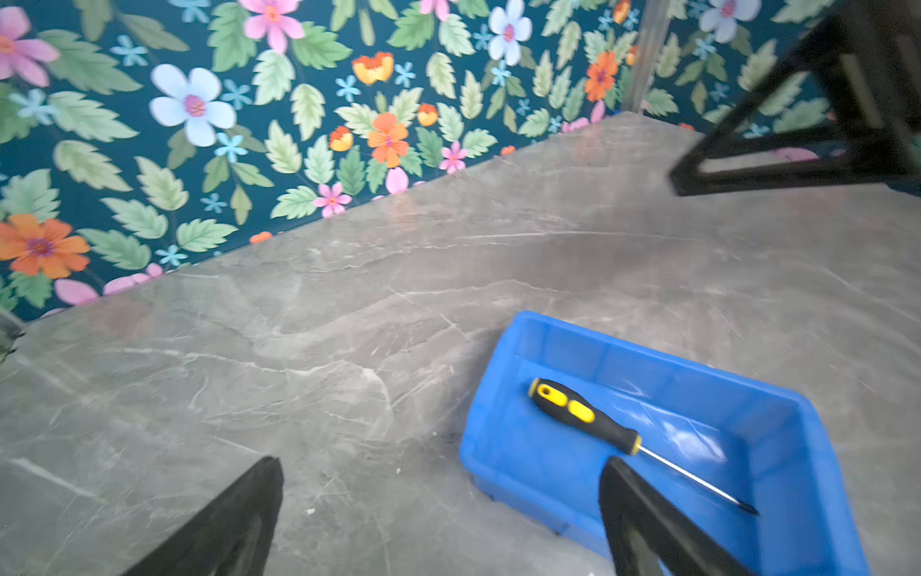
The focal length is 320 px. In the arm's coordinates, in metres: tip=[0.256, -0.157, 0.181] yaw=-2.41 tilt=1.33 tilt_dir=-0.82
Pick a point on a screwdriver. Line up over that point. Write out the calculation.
Screwdriver: pixel (554, 399)
Going straight down, the gripper lands: below the picture
Gap right in the picture ≈ 0.076 m
Gap up in the picture ≈ 0.103 m
Picture right, in the arm's axes = (cos(yaw), sin(yaw)) = (cos(-2.41), sin(-2.41)) = (-0.744, -0.668)
Picture up, in the arm's axes = (-sin(yaw), cos(yaw)) = (0.668, -0.744)
Move = gap right · picture right + gap up · picture up = 0.076 · (-0.744, -0.668) + 0.103 · (0.668, -0.744) = (0.012, -0.127) m
New position = tip + move = (0.256, -0.157) + (0.012, -0.127) = (0.268, -0.284) m
Length of the move = √(0.012² + (-0.127)²) = 0.128 m
Lined up to begin with (within 0.02 m)? 0.128 ≥ 0.02, so no
